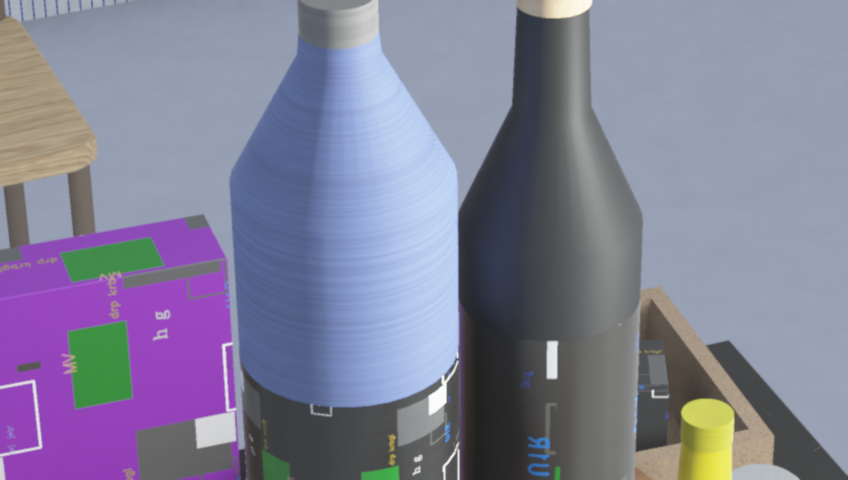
Of the surface at <260, 58> and the surface at <519, 171>, the camera is closer to the surface at <519, 171>.
Relative to the camera, the surface at <842, 65> sits at a depth of 435 cm.
Between the surface at <28, 170> and the surface at <783, 476>, the one that comes first in depth is the surface at <783, 476>.
